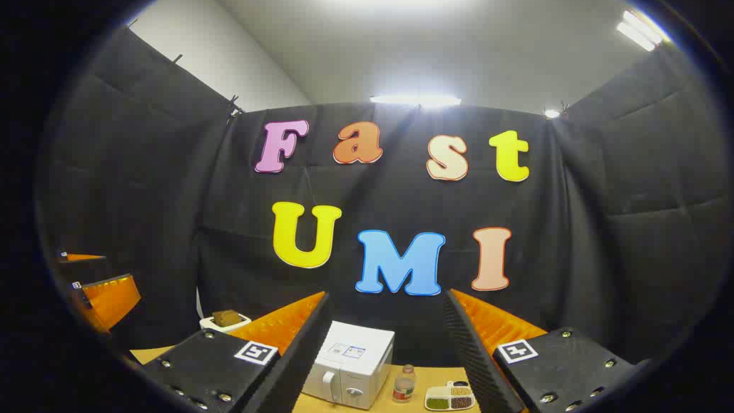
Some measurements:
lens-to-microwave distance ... 41.4 centimeters.
